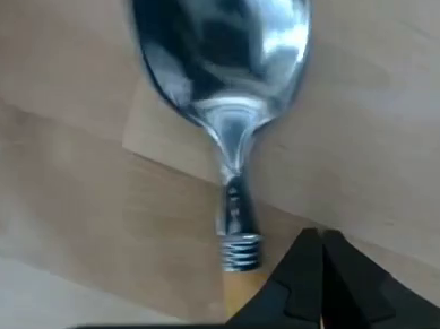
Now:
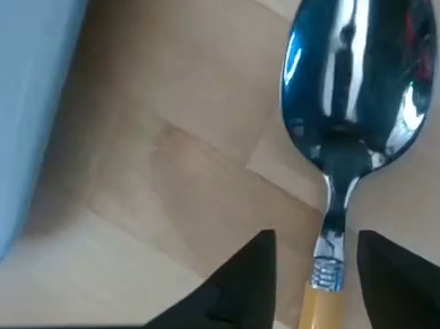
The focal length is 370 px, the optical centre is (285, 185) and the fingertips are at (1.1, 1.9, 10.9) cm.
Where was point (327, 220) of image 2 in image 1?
[225, 190]
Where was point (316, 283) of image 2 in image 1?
[232, 265]
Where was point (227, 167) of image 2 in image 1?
[101, 152]
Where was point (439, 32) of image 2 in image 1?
out of view
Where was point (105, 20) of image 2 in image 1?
out of view
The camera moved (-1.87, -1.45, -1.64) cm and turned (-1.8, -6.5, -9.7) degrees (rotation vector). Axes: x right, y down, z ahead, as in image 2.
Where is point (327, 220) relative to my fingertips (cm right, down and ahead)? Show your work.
Same point in image 1: (225, 190)
Lens distortion: small
With the camera's turn undone = (225, 190) rotated by (1.8, 6.5, 9.7) degrees = (268, 172)
Disparity in x = 268 - 327 = -59 px
Pixels from centre = 268 - 285 = -17 px
Depth = (focal length × move right - pixels from centre × move ahead) / disparity = (370 × (-1.87) - (-17) × (-1.64)) / (-59) = (-691.9 - 27.88) / (-59) = -719.78 / (-59) = 12.2 cm
Right of the camera = (x - centre x) × depth / focal length = (327 - 285) × 12.2 / 370 = 1.4 cm
Down from the camera = (y - centre y) × depth / focal length = (220 - 185) × 12.2 / 370 = 1.2 cm
Offset = (right, down, depth) - fingertips = (1.4, 1.2, 12.2) - (1.1, 1.9, 10.9) = (0.3, -0.7, 1.3) cm
Between the fingers? maybe
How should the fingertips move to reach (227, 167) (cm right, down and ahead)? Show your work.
Same point in image 1: (101, 152)
Lens distortion: small
With the camera's turn undone = (101, 152) rotated by (1.8, 6.5, 9.7) degrees = (159, 116)
Disparity in x = 159 - 227 = -68 px
Pixels from centre = 159 - 285 = -126 px
Depth = (focal length × move right - pixels from centre × move ahead) / disparity = (370 × (-1.87) - (-126) × (-1.64)) / (-68) = (-691.9 - 206.64) / (-68) = -898.54 / (-68) = 13.2 cm
Right of the camera = (x - centre x) × depth / focal length = (227 - 285) × 13.2 / 370 = -2.1 cm
Down from the camera = (y - centre y) × depth / focal length = (167 - 185) × 13.2 / 370 = -0.6 cm
Offset = (right, down, depth) - fingertips = (-2.1, -0.6, 13.2) - (1.1, 1.9, 10.9) = (-3.2, -2.5, 2.3) cm
Between the fingers? no
